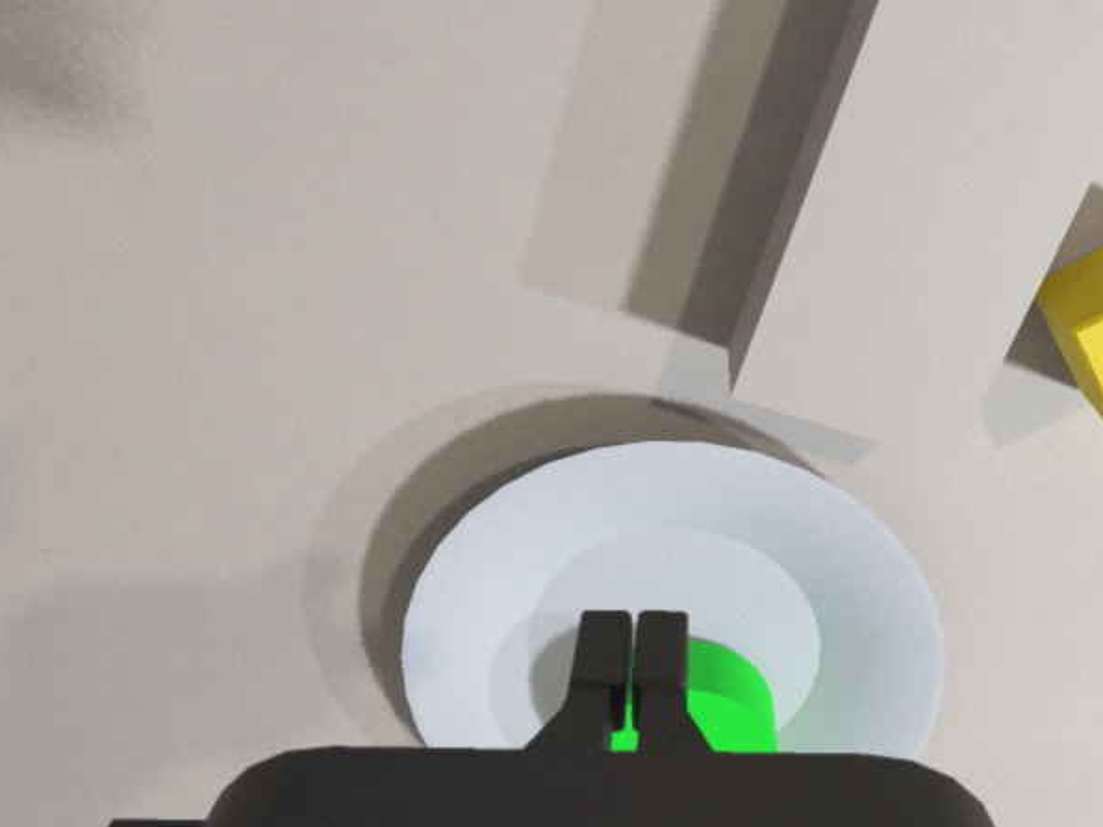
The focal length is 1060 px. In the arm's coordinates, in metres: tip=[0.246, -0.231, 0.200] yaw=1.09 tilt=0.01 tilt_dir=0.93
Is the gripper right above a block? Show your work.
Block: at (933, 206)
Going straight down, the gripper lands at: (664, 314)
Gap right in the image ≈ 0.063 m
Gap up in the image ≈ 0.037 m
Image right, in the arm's axes = (cos(yaw), sin(yaw)) = (cos(1.09), sin(1.09)) = (0.462, 0.887)
Image up, in the arm's axes = (-sin(yaw), cos(yaw)) = (-0.887, 0.462)
Move = gap right × image right + gap up × image up = 0.063 × (0.462, 0.887) + 0.037 × (-0.887, 0.462) = (-0.004, 0.073) m
New position = tip + move = (0.246, -0.231) + (-0.004, 0.073) = (0.242, -0.158) m
Distance to move = √((-0.004)² + 0.073²) = 0.073 m
Lined up (within 0.02 m)? 0.073 ≥ 0.02, so no
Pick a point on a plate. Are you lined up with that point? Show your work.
Plate: at (699, 553)
Going straight down, the gripper lands at: (664, 314)
Gap right in the image ≈ 0.010 m
Gap up in the image ≈ -0.074 m
Image right, in the arm's axes = (cos(yaw), sin(yaw)) = (cos(1.09), sin(1.09)) = (0.462, 0.887)
Image up, in the arm's axes = (-sin(yaw), cos(yaw)) = (-0.887, 0.462)
Move = gap right × image right + gap up × image up = 0.010 × (0.462, 0.887) + (-0.074) × (-0.887, 0.462) = (0.070, -0.025) m
New position = tip + move = (0.246, -0.231) + (0.070, -0.025) = (0.316, -0.256) m
Distance to move = √(0.070² + (-0.025)²) = 0.074 m
Lined up (within 0.02 m)? 0.074 ≥ 0.02, so no
